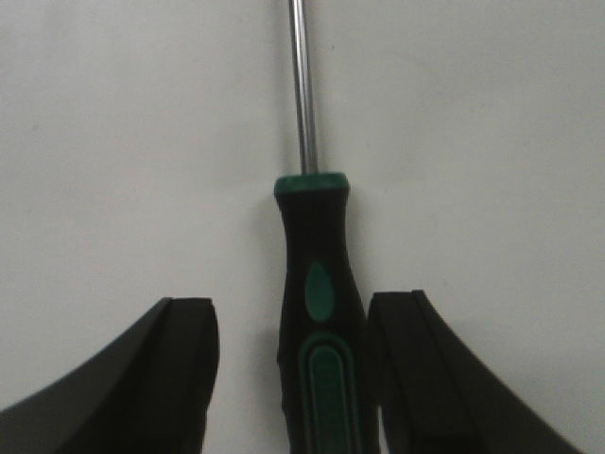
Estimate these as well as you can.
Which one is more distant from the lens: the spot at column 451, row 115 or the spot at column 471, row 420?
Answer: The spot at column 451, row 115.
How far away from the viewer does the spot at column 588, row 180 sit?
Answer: 17.2 centimeters.
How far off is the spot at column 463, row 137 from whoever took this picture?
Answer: 17.4 centimeters.
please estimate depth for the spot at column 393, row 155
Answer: 17.5 centimeters.
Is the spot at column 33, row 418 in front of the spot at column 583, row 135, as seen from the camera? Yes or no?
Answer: Yes.
